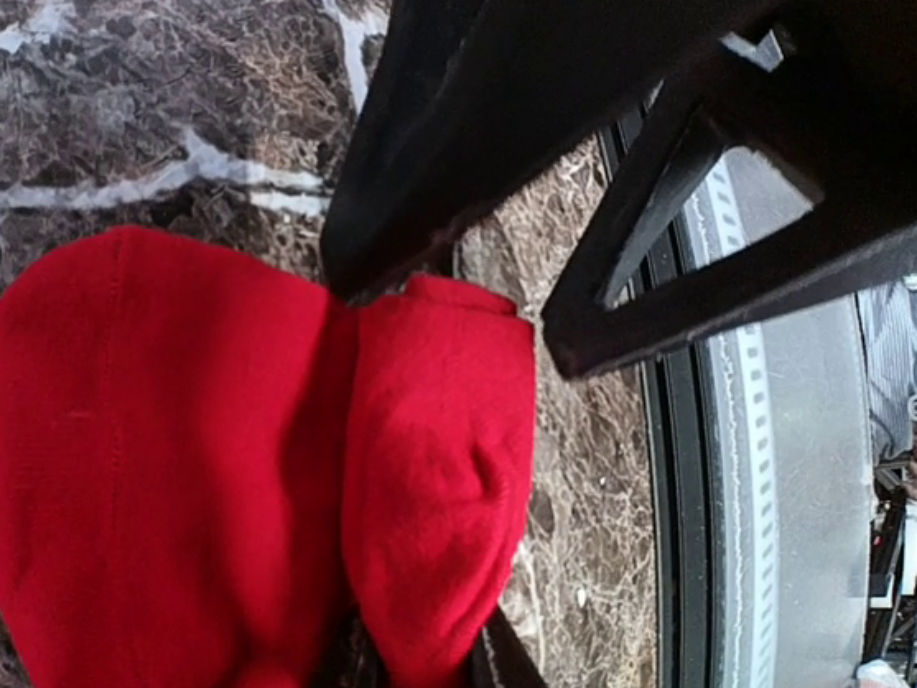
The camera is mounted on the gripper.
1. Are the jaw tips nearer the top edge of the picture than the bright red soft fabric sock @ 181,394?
No.
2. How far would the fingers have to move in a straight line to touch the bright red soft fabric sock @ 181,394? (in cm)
The straight-line distance between the gripper tips and the bright red soft fabric sock @ 181,394 is 5.6 centimetres.
